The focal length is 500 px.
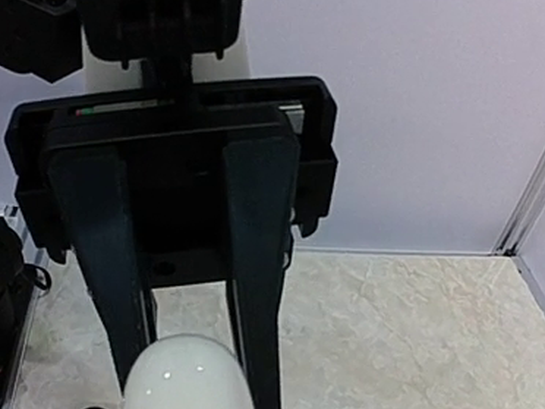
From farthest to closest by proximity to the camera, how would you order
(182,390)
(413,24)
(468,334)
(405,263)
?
(405,263), (468,334), (413,24), (182,390)

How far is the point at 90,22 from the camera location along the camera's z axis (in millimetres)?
94

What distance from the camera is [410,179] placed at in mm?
708

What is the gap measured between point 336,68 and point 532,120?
1.070 ft

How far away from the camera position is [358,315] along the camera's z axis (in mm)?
615

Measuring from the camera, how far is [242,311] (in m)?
0.11

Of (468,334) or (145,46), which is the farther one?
(468,334)

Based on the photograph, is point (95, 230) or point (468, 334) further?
point (468, 334)

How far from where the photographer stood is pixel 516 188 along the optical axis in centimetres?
75.0

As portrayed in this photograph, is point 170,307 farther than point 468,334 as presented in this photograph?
No

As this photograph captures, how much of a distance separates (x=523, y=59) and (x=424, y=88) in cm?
15.6

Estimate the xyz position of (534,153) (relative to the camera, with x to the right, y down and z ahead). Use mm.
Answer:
(411, -81, 711)

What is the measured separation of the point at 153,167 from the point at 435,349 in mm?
547

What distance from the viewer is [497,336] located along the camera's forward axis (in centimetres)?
62.1

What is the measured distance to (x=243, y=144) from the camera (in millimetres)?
127

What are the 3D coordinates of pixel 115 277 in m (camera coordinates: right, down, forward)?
(-0.036, 0.017, 0.110)

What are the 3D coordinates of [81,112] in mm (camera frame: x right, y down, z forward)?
(-55, -27, 135)

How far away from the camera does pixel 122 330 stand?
10.6 centimetres

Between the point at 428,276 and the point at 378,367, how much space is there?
0.647ft

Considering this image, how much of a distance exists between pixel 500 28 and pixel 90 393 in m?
0.65

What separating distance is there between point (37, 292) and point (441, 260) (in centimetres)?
57.2

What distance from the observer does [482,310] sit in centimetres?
65.7

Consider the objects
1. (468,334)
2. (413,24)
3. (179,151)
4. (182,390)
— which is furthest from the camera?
(468,334)
